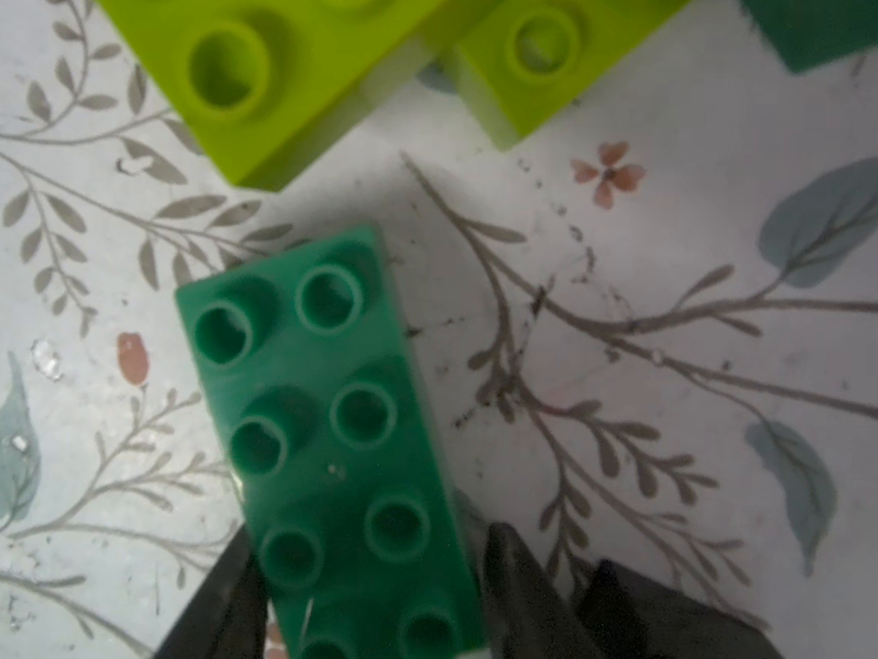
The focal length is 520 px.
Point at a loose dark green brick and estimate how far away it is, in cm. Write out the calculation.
Pixel: (321, 418)
Edge pixels: (241, 495), (431, 438)
Span in the image = √((431 − 241)² + (495 − 438)²) = 198 px
True span ≈ 3.0 cm
Distance = focal length × true span / span in the image = 520 × 3.0 / 198 = 7.9 cm
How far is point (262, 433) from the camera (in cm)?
7.8
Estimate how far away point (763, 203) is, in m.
0.09
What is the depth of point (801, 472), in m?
0.09
